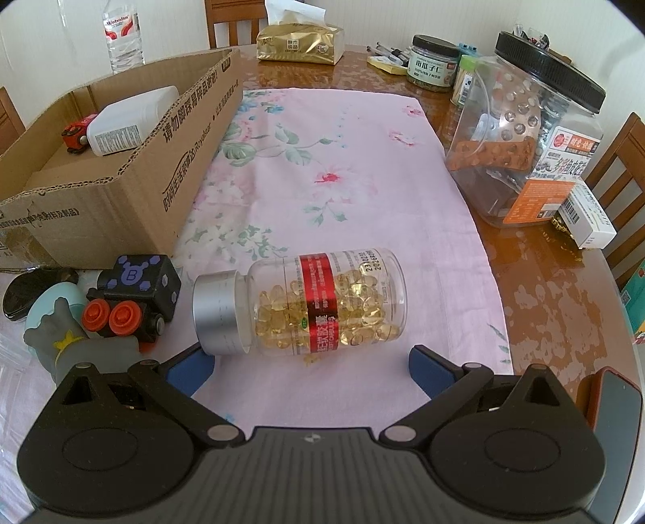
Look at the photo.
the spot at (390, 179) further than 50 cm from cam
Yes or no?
no
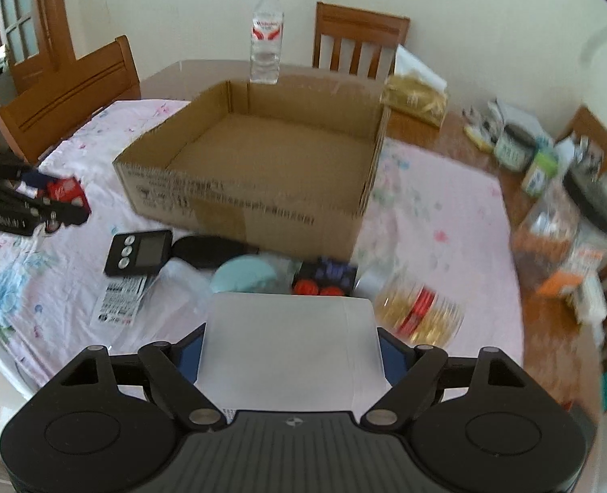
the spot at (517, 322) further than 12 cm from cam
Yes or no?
yes
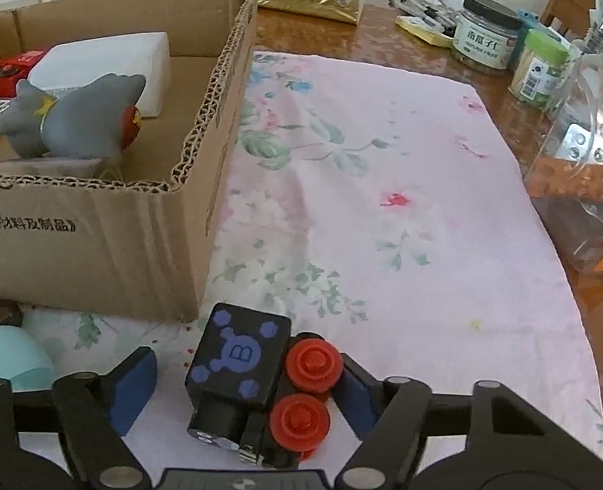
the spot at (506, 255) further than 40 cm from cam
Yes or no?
no
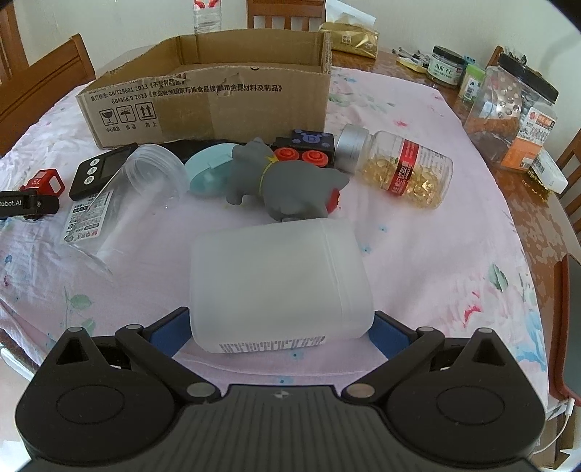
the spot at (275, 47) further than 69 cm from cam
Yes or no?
no
